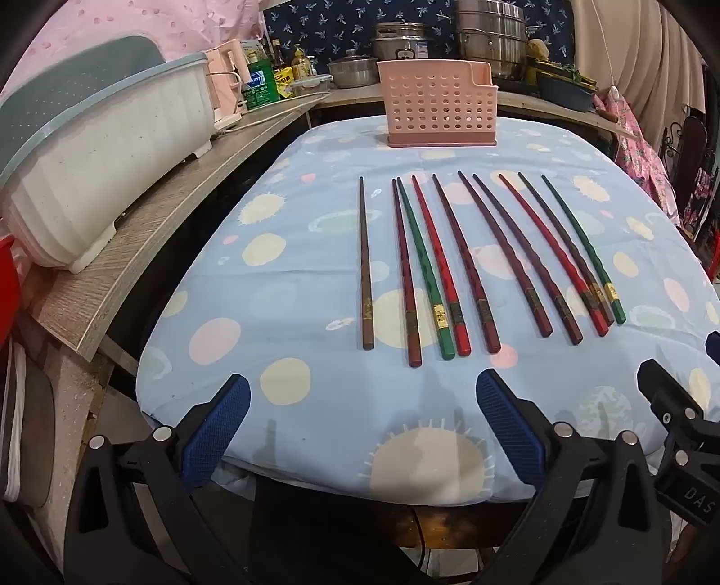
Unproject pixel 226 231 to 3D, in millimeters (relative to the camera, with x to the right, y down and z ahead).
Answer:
(-164, -73, 303)

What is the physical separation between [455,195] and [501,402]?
9.70 inches

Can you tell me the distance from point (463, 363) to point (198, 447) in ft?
0.480

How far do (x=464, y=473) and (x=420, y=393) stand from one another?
54 mm

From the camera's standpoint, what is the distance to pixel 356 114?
0.670 meters

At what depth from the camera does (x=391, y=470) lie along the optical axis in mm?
124

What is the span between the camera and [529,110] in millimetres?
554

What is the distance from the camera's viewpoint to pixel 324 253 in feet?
0.805

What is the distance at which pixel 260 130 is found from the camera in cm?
40.0

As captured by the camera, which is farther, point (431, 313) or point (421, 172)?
point (421, 172)

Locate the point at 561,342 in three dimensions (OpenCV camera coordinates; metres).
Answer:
(0.137, 0.034, 0.151)

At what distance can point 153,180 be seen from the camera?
0.939 ft

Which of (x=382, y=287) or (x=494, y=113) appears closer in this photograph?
(x=382, y=287)

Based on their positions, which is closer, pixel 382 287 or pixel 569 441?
pixel 569 441

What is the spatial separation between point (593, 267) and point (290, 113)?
22.45 inches

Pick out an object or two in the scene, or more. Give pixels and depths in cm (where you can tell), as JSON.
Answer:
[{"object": "white dish rack", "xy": [90, 171]}, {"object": "wooden shelf", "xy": [179, 211], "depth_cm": 24.2}, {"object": "pink perforated utensil holder", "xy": [438, 104], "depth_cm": 33.5}, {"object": "blue dotted tablecloth", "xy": [288, 279], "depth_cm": 23.0}]

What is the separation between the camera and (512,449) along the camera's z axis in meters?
0.072

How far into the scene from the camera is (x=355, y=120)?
560 mm
